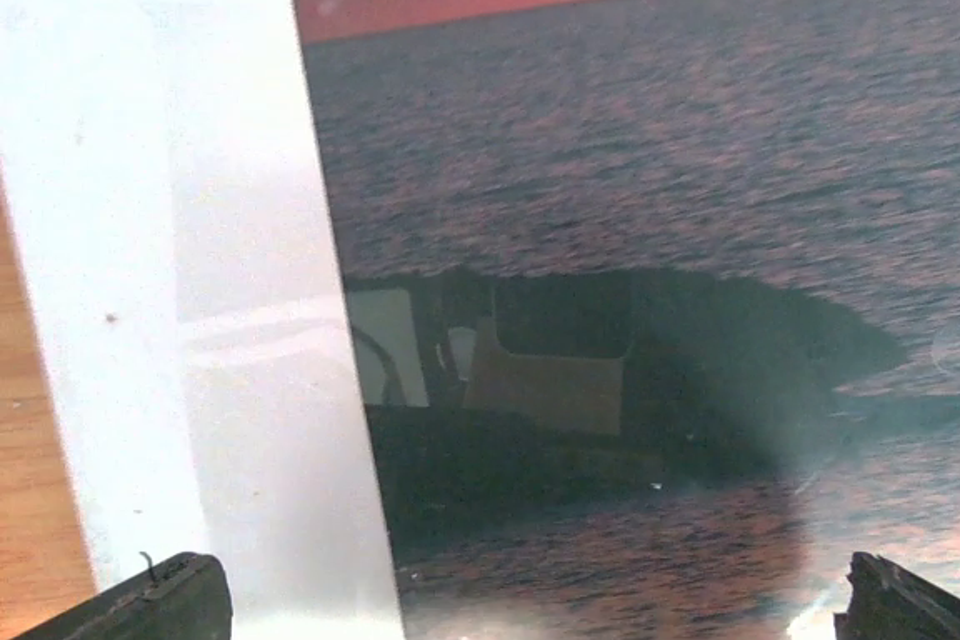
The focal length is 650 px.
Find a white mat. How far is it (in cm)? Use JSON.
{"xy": [185, 304], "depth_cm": 11.1}
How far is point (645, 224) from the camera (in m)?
0.107
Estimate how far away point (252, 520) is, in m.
0.115
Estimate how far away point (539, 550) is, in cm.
11.4
